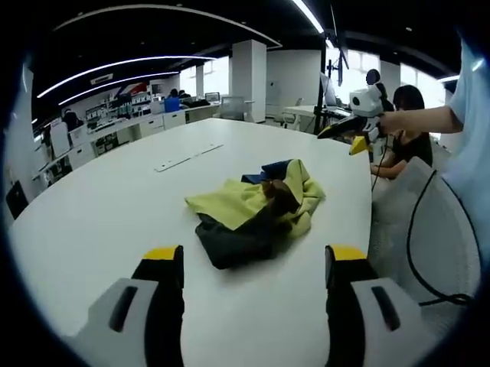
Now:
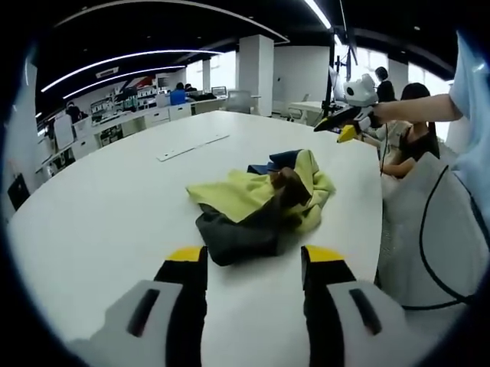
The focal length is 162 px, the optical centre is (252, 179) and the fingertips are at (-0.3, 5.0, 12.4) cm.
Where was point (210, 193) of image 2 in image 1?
[207, 203]
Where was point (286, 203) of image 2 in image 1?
[277, 212]
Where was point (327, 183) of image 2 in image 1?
[317, 190]
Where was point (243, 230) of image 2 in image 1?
[239, 237]
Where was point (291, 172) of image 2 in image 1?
[280, 183]
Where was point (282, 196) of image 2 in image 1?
[272, 205]
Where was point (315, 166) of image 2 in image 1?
[305, 174]
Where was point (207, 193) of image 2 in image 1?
[204, 203]
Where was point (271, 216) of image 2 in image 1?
[264, 224]
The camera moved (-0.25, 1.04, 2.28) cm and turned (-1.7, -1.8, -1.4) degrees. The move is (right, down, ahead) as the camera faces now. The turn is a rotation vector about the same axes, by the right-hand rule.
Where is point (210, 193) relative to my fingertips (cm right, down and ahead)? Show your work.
Match in image 1: (207, 203)
Lens distortion: small
Corrected for the turn = (207, 203) rotated by (1.7, 1.8, 1.4) degrees = (212, 197)
Parallax in y = 197 - 193 = 4 px, too small to triangulate
Depth ≈ 28.2 cm
Right of the camera ≈ -7.6 cm
Down from the camera ≈ 2.4 cm
Offset = (right, down, depth) - fingertips = (-7.6, 2.4, 28.2) - (-0.3, 5.0, 12.4) = (-7.3, -2.6, 15.8) cm
Is that point where the fingertips would close? no
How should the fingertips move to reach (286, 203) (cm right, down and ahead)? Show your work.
Match in image 1: (277, 212)
Lens distortion: small
Corrected for the turn = (277, 212) rotated by (1.7, 1.8, 1.4) degrees = (281, 208)
Parallax in x = 281 - 286 = -5 px, too small to triangulate
Depth ≈ 21.1 cm
Right of the camera = (x - centre x) · depth / focal length = (286 - 252) · 21.1 / 162 = 4.4 cm
Down from the camera = (y - centre y) · depth / focal length = (203 - 179) · 21.1 / 162 = 3.1 cm
Offset = (right, down, depth) - fingertips = (4.4, 3.1, 21.1) - (-0.3, 5.0, 12.4) = (4.7, -1.9, 8.7) cm
Is that point where the fingertips would close? no
